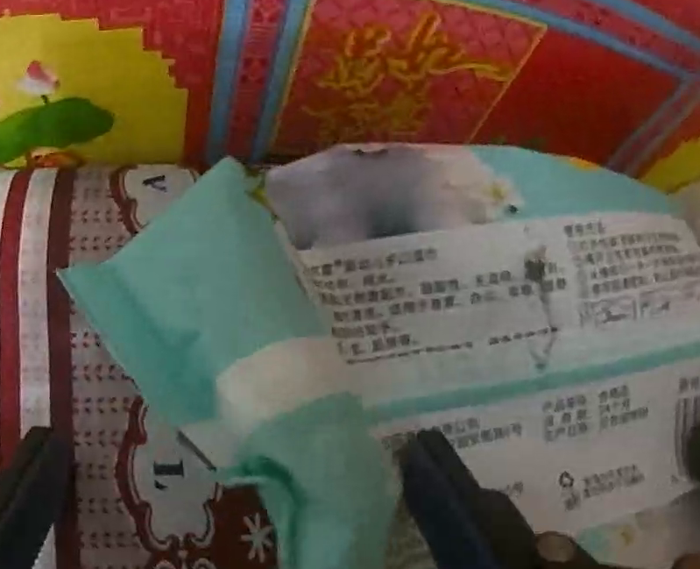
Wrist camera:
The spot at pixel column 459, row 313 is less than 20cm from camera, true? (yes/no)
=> yes
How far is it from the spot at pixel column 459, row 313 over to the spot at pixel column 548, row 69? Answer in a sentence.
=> The distance separating the spot at pixel column 459, row 313 and the spot at pixel column 548, row 69 is roughly 8.0cm.
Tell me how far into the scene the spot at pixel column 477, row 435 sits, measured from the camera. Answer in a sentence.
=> The camera is separated from the spot at pixel column 477, row 435 by 11.6cm.
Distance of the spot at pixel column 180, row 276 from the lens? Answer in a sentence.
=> The distance from the camera to the spot at pixel column 180, row 276 is 10.1cm.
